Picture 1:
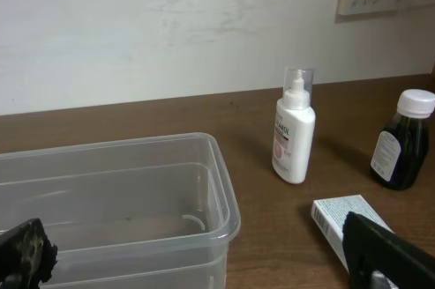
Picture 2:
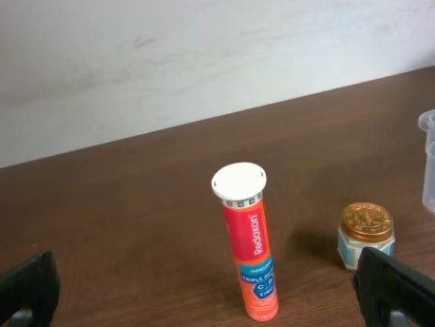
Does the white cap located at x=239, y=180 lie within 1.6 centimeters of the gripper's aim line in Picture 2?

Nope

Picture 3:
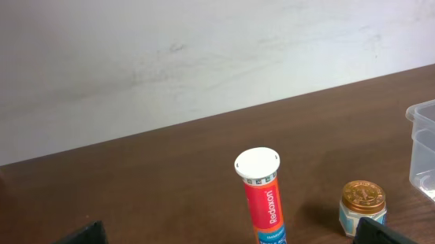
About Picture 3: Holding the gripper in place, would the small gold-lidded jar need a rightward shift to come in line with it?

Nope

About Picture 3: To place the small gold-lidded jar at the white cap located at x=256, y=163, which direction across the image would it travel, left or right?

left

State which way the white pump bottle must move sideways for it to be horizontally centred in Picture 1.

left

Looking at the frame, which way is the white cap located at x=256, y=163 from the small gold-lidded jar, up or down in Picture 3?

up

